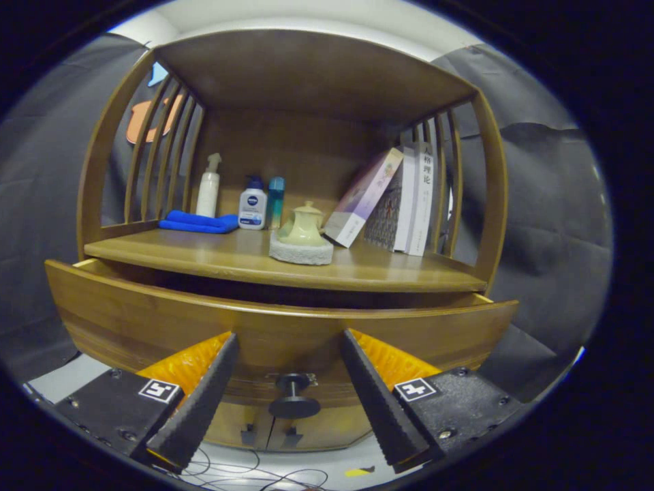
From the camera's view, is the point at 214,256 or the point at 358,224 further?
the point at 358,224

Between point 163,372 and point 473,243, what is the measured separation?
1.010m

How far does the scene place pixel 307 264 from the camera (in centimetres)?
23.6

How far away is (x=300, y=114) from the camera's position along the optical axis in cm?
47.7

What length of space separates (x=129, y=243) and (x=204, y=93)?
0.437 m

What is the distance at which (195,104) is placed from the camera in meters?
0.343

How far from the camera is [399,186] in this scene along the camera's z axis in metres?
0.409

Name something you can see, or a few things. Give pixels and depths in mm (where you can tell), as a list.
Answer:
- wooden cabinet (285,82)
- folded blue cloth (199,223): 352 mm
- drawer (136,320): 119 mm
- pale green lidded pot (302,227)
- worktop (204,256): 201 mm
- white pump bottle (208,188): 428 mm

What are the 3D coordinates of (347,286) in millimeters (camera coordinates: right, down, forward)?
(19, 43, 199)

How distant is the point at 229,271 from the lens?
179mm

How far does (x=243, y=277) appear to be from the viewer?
18.0cm

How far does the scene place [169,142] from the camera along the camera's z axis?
0.299 meters

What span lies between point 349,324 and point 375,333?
2.5cm

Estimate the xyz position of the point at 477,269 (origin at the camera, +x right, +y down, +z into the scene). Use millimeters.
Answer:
(233, 38, 271)

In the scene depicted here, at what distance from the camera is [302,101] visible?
41.2cm

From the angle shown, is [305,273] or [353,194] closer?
[305,273]

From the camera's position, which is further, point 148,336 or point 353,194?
point 353,194

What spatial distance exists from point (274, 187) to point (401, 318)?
420 millimetres
